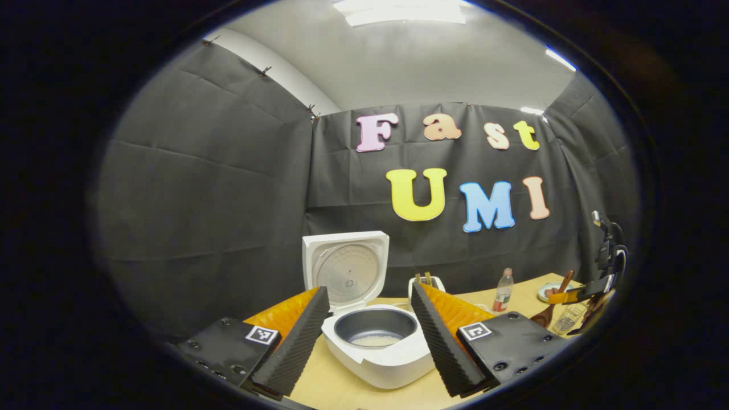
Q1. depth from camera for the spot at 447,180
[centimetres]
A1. The camera is 94.4 cm from the spot at 447,180.

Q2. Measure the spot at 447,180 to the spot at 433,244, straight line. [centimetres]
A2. It's about 40.6 cm.

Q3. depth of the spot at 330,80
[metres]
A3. Close to 2.058 m.

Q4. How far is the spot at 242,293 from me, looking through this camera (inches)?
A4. It's about 24.0 in away.

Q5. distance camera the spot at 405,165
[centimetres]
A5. 102.4 cm from the camera.

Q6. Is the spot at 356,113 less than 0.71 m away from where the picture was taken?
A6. Nope.

